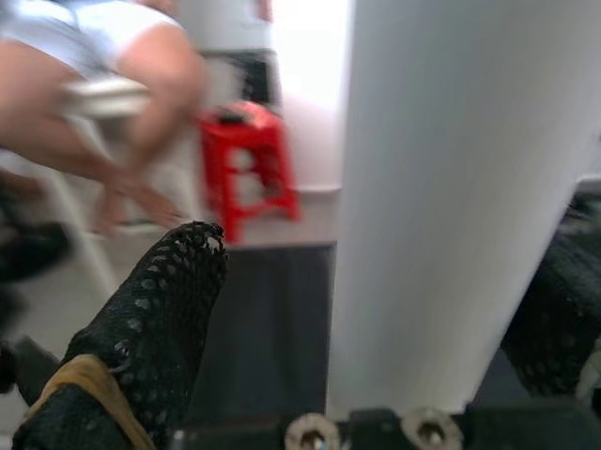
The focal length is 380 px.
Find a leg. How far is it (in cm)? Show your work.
Position in the image: (450, 187)
Endpoints: (341, 198), (561, 215)
Span in pixels = √((561 - 341)² + (215 - 198)²) = 221 px
Actual span ≈ 3.5 cm
Distance = focal length · actual span / span in pixels = 380 · 3.5 / 221 = 6.0 cm
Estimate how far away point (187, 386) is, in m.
0.066
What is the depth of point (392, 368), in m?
0.073
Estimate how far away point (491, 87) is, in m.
0.051
